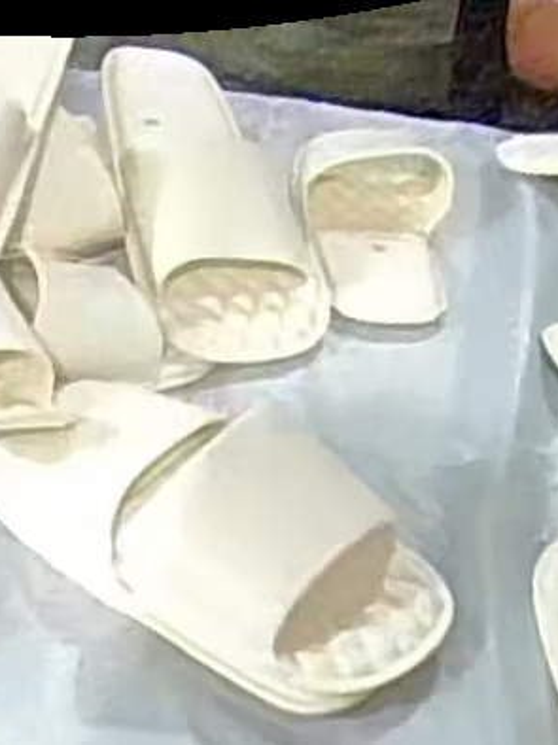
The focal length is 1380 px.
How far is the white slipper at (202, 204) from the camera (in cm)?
82.2
